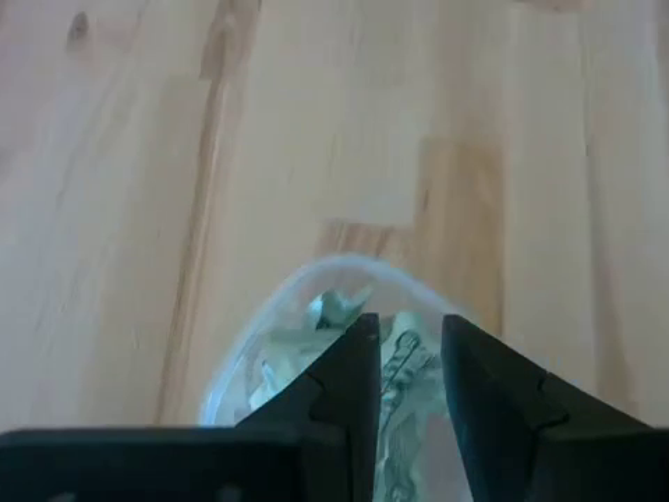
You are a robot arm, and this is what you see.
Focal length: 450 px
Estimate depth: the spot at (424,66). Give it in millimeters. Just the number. 230
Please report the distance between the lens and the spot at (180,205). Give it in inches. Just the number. 8.2
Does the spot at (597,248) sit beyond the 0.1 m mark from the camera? Yes.
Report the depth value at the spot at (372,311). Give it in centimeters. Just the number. 19.8
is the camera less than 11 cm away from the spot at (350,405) Yes.
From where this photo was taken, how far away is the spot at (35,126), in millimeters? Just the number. 215
